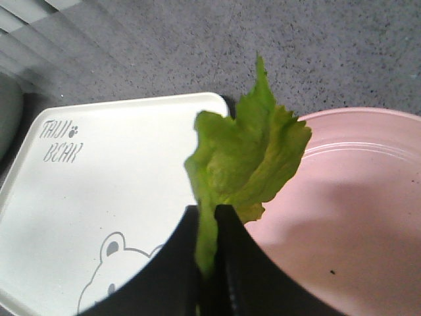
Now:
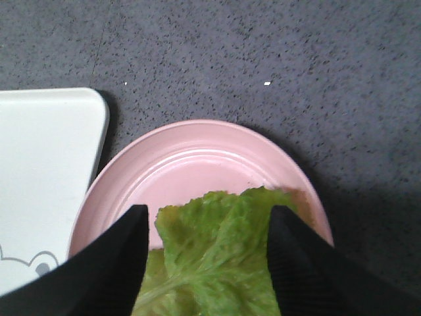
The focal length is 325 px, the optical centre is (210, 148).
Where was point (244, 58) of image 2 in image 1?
[380, 53]
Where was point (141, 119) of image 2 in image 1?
hidden
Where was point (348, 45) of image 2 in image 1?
out of view
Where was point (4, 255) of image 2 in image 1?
[126, 246]
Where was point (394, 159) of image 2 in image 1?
out of view
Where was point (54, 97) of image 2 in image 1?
[178, 102]
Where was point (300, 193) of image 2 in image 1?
out of view
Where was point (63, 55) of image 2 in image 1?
[186, 67]
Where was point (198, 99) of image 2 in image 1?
[327, 96]
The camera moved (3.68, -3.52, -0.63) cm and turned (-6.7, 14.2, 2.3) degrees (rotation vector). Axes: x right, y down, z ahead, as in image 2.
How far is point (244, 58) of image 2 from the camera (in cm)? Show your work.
Match in image 1: (380, 53)
Lens distortion: small
With the camera's turn undone = (380, 53) rotated by (6.7, -14.2, -2.3) degrees = (288, 16)
Parallax in x = 288 − 244 = 44 px
Pixels from centre = 288 − 210 = 78 px
Depth = (focal length × move right − pixels from centre × move ahead) ÷ parallax = (325 × 3.68 − 78 × (-0.63)) ÷ 44 = (1196 − (-49.14)) ÷ 44 = 1245.14 ÷ 44 = 28.3 cm
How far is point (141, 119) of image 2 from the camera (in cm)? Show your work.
Match in image 1: hidden, so can't triangulate
Depth by eye ≈ 30.8 cm
